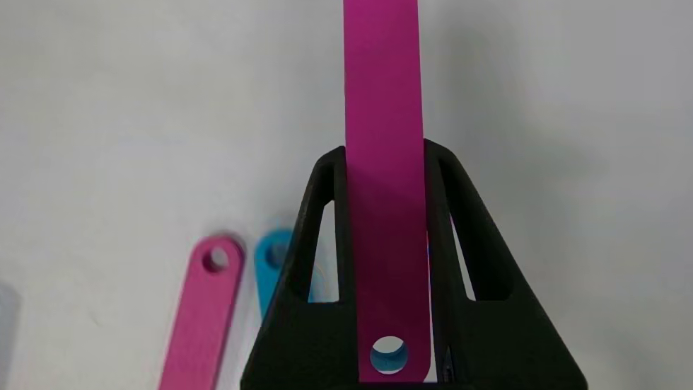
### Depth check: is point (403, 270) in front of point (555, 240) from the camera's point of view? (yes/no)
yes

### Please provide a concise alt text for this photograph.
A black gripper holds a pink strip with a hole near its end above a pale surface where other coloured strips lie.

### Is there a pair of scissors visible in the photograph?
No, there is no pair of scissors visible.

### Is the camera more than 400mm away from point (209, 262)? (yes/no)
no

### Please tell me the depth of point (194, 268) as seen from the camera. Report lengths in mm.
~162mm

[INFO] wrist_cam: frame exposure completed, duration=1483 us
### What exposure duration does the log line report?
The log line reports an exposure duration of 1483 us.

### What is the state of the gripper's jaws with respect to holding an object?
Closed around a strip

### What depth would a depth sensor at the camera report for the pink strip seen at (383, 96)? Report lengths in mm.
~120mm

